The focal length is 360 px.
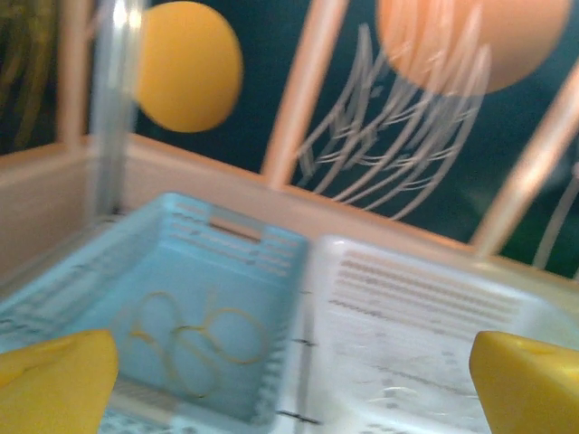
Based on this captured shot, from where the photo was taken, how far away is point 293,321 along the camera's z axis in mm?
327

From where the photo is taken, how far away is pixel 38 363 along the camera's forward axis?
0.07m

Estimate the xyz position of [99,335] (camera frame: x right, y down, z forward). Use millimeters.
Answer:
(-46, 29, 87)

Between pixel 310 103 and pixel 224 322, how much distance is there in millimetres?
321

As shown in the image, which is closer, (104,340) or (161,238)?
(104,340)

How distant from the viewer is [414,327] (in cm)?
49.6

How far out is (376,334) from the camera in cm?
47.2

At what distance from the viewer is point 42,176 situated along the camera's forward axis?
0.45 m

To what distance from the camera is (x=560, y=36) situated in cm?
44.6

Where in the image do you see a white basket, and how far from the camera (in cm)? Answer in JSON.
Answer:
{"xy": [425, 297], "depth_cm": 48.5}

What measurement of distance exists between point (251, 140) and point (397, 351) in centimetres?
36.0

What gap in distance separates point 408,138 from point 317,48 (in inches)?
7.08

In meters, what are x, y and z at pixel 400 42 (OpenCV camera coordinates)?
(0.149, -0.234, 0.470)

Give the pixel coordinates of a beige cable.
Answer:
(194, 348)

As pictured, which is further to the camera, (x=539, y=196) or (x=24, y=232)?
(x=539, y=196)

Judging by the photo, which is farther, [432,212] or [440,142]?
[432,212]

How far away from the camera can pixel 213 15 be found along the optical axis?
484 mm

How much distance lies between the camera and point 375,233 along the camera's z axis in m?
0.57

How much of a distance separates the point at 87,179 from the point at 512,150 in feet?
2.06

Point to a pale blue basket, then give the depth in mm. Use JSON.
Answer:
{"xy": [235, 249], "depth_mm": 493}
